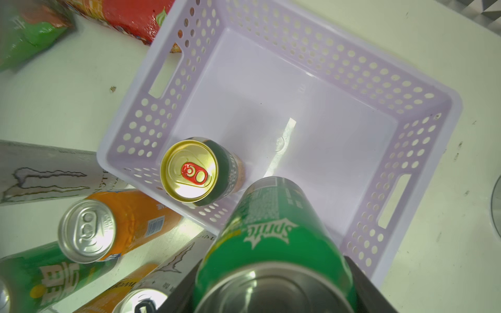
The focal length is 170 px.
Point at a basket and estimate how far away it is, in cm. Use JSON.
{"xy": [327, 116], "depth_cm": 27.6}
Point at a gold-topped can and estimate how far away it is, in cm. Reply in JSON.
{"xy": [202, 172], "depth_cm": 16.5}
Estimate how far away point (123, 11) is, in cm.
24.1
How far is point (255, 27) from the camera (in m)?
0.25
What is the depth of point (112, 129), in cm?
20.6
